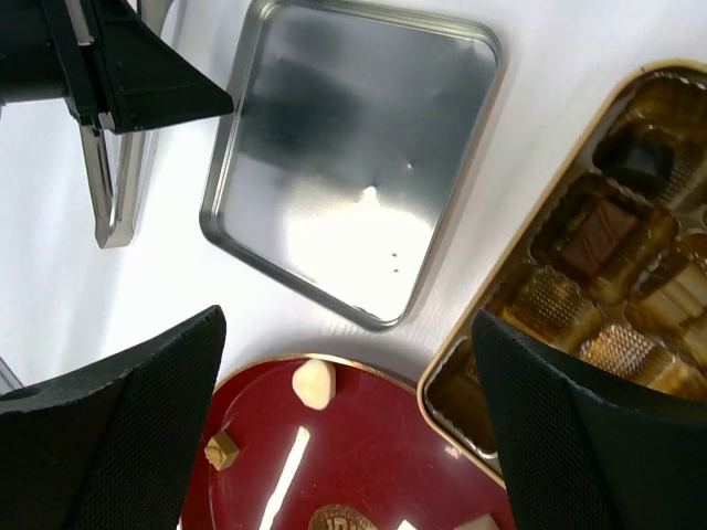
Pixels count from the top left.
The lateral offset of the round red plate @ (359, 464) from the gripper fingertips is 0.6 cm to the right.
